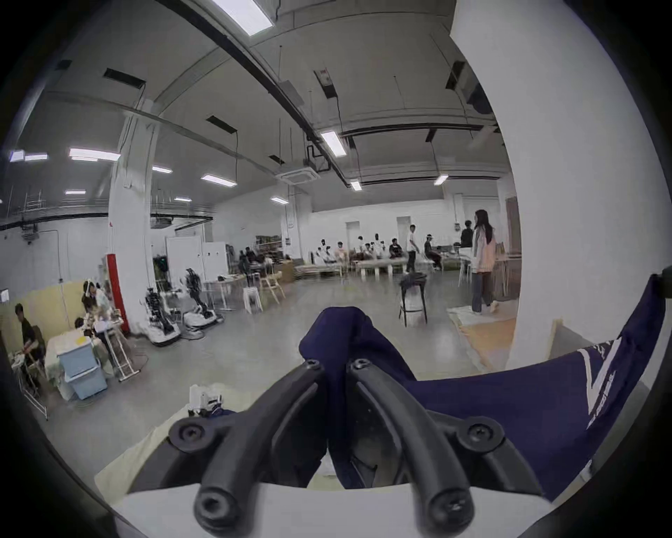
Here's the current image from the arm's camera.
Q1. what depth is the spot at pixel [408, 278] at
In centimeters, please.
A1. It's roughly 267.0 cm from the lens.

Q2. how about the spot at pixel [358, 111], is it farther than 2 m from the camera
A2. yes

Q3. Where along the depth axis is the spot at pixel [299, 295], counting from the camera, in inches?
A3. Maybe 207.7 in.

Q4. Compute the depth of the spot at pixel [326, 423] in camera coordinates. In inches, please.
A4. It's 3.3 in away.

